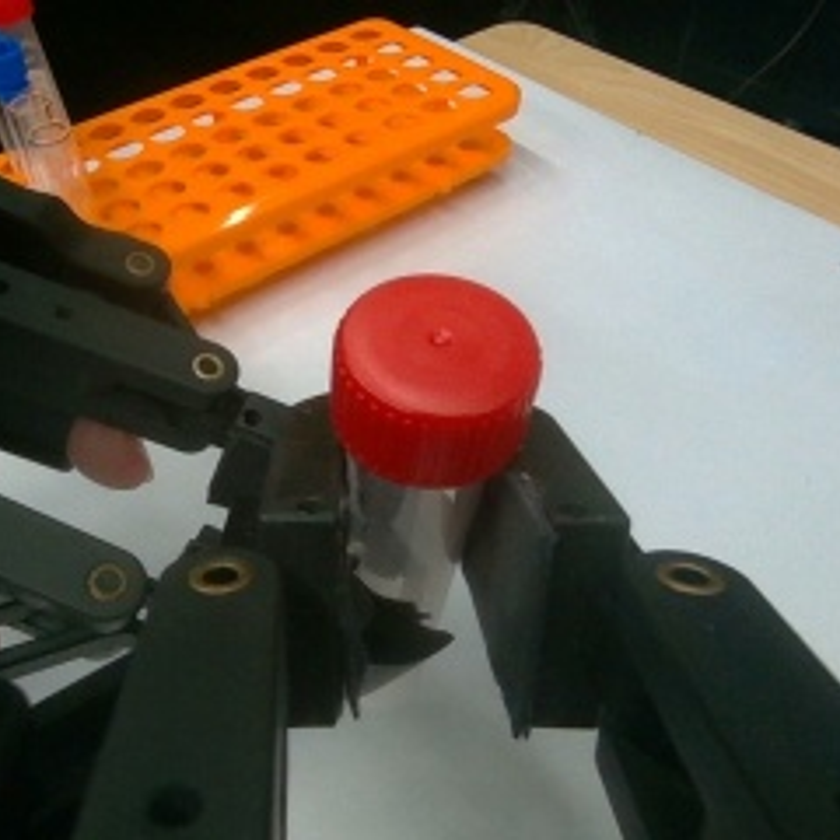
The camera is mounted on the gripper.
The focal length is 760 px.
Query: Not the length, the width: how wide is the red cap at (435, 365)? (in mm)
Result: about 21 millimeters
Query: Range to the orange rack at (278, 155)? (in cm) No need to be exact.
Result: about 34 centimeters
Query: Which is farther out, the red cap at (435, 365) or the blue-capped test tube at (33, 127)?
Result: the blue-capped test tube
